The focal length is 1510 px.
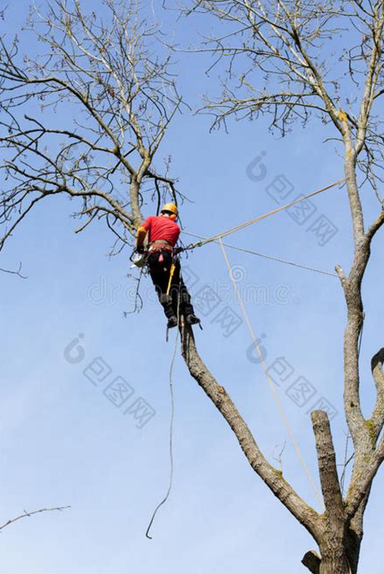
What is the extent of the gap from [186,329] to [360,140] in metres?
3.23

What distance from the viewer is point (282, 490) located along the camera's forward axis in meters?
10.7

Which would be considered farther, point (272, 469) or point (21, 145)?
point (21, 145)

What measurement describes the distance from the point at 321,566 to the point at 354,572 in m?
0.23

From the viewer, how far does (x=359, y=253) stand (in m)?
12.8

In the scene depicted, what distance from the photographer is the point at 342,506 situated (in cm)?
1014

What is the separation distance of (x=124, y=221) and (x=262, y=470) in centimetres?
385

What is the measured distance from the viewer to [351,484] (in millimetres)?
10728

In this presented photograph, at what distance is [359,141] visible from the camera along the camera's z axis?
14480 millimetres

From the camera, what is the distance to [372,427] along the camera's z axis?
11368 mm

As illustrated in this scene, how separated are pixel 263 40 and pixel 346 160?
2146 millimetres

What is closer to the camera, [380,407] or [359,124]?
[380,407]

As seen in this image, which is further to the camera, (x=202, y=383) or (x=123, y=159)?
(x=123, y=159)

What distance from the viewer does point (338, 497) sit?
1010cm

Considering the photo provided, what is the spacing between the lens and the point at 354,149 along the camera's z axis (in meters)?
14.3

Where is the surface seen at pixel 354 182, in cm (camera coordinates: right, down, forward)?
(150, -96, 1391)

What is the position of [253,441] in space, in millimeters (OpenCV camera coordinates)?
(453, 1144, 11174)

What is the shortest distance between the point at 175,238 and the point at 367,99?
2762mm

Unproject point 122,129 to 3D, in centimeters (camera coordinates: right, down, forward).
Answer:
(-73, -164, 1577)

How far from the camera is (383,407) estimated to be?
11586 mm

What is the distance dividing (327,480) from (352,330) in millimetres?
2454
